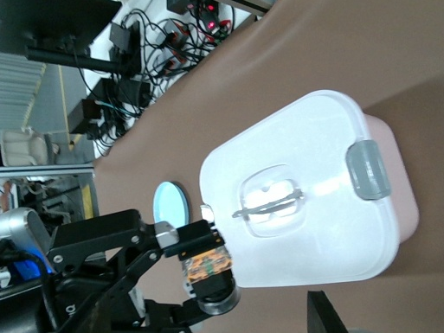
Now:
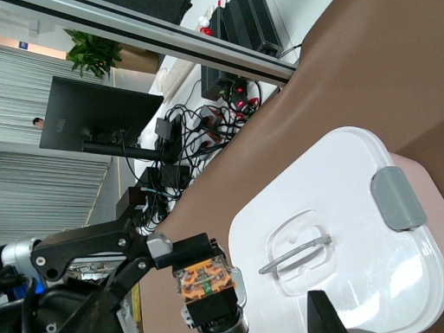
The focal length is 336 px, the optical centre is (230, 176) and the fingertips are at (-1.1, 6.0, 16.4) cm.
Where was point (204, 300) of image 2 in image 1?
[206, 279]
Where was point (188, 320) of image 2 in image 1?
[192, 293]
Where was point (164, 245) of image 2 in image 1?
[171, 237]
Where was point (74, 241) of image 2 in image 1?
[88, 241]
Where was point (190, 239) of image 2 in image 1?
[193, 225]
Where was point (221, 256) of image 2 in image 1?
[223, 246]
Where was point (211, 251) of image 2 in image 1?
[214, 241]
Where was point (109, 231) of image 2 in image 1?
[122, 230]
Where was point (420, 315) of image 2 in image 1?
[372, 267]
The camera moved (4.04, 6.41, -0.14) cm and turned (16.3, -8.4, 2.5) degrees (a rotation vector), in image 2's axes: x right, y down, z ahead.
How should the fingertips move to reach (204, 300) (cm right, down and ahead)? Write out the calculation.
In image 1: (206, 279)
Lens distortion: small
Corrected for the turn = (206, 279) rotated by (-16.3, 8.4, -2.5) degrees = (263, 397)
Disparity in y = 397 - 300 = 97 px
Pixels from centre = 397 - 176 = 221 px
Depth = (focal length * move down - pixels from centre * move ahead) / disparity = (336 * 6.41 - 221 * (-0.14)) / 97 = (2153.76 - (-30.94)) / 97 = 2184.7 / 97 = 22.5 cm
Right of the camera = (x - centre x) * depth / focal length = (204 - 230) * 22.5 / 336 = -1.7 cm
Down from the camera = (y - centre y) * depth / focal length = (300 - 176) * 22.5 / 336 = 8.3 cm
From the fingertips = (right, down, depth) - fingertips = (-1.7, 8.3, 22.5) - (-1.1, 6.0, 16.4) = (-0.6, 2.3, 6.1) cm
Between the fingers? no
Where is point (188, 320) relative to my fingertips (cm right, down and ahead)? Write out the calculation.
In image 1: (192, 293)
Lens distortion: small
Corrected for the turn = (192, 293) rotated by (-16.3, 8.4, -2.5) degrees = (248, 415)
Disparity in y = 415 - 320 = 95 px
Pixels from centre = 415 - 176 = 239 px
Depth = (focal length * move down - pixels from centre * move ahead) / disparity = (336 * 6.41 - 239 * (-0.14)) / 95 = (2153.76 - (-33.46)) / 95 = 2187.22 / 95 = 23.0 cm
Right of the camera = (x - centre x) * depth / focal length = (188 - 230) * 23.0 / 336 = -2.9 cm
Down from the camera = (y - centre y) * depth / focal length = (320 - 176) * 23.0 / 336 = 9.9 cm
From the fingertips = (right, down, depth) - fingertips = (-2.9, 9.9, 23.0) - (-1.1, 6.0, 16.4) = (-1.8, 3.9, 6.6) cm
Between the fingers? no
